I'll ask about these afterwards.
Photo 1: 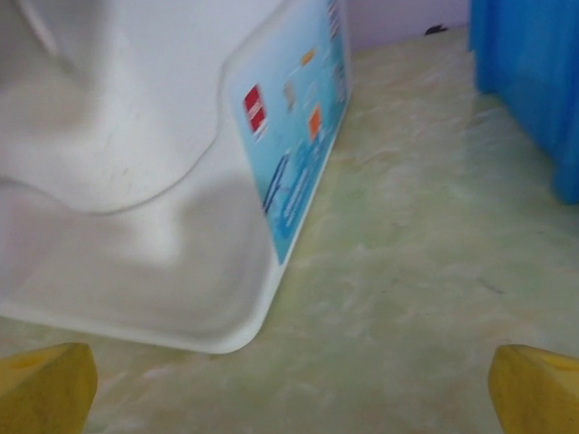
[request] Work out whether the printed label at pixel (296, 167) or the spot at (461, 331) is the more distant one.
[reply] The printed label at pixel (296, 167).
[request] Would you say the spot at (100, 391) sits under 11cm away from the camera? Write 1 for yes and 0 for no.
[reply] 0
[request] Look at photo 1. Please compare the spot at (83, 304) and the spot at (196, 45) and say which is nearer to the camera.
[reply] The spot at (196, 45).
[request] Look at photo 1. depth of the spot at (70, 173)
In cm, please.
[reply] About 10.7cm.
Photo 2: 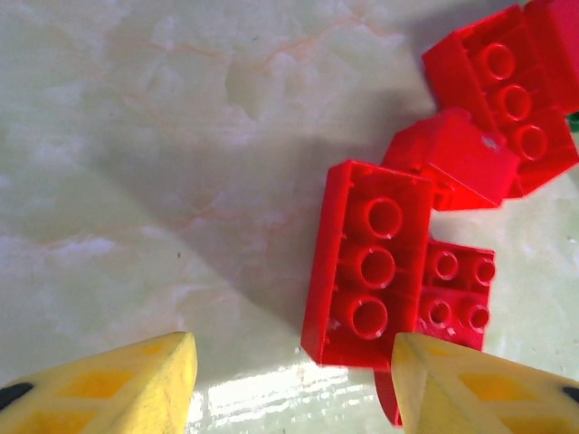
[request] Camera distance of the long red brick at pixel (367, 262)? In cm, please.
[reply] About 11.8cm.
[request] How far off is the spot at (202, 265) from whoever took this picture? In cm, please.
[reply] About 12.0cm.
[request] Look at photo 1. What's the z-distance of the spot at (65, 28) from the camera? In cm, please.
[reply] About 8.0cm.
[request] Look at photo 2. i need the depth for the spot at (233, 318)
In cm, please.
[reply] About 12.3cm.
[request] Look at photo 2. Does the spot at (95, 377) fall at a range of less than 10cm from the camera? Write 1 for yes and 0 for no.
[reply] 1
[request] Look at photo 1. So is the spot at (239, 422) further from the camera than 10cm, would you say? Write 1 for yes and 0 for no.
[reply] 1
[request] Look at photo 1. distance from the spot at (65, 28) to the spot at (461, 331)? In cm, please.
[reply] About 17.4cm.
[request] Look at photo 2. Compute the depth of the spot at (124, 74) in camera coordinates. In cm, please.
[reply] About 11.5cm.
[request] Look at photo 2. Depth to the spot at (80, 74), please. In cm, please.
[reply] About 11.2cm.
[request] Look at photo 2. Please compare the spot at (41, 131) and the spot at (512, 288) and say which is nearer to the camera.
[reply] The spot at (41, 131).
